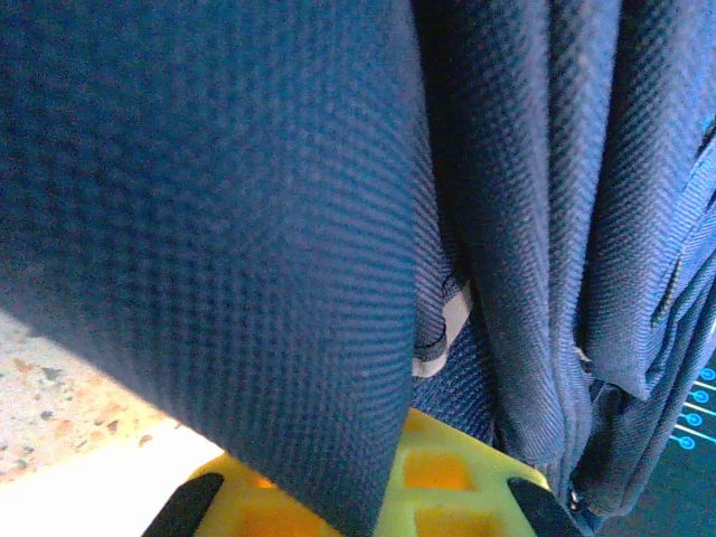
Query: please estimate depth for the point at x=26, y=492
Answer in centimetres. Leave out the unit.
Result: 7.3
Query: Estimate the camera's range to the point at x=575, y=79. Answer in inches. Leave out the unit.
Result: 2.4
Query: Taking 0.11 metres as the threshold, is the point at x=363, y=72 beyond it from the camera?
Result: No
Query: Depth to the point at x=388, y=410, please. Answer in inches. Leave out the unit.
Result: 2.6
